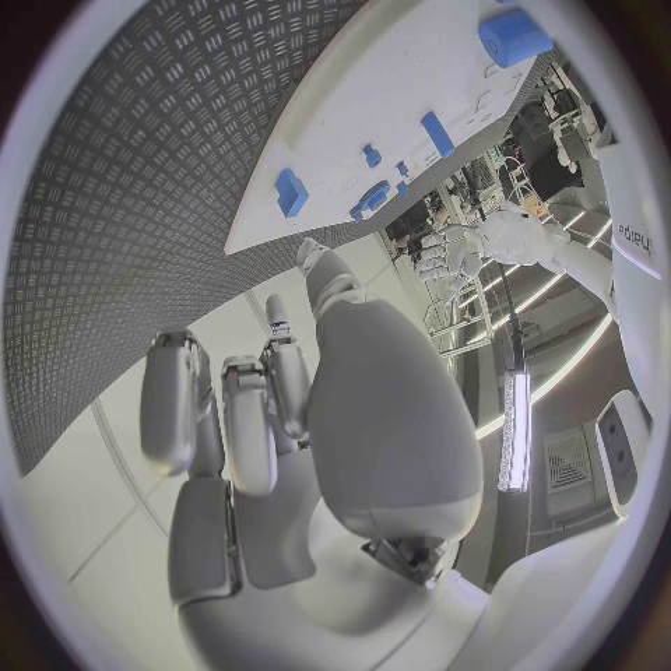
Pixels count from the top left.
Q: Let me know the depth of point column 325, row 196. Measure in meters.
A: about 0.212 m
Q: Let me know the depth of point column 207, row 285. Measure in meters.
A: about 0.226 m
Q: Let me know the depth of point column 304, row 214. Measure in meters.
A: about 0.225 m
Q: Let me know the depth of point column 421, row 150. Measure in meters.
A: about 0.214 m
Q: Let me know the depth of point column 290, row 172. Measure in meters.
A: about 0.132 m
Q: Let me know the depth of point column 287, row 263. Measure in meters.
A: about 0.390 m
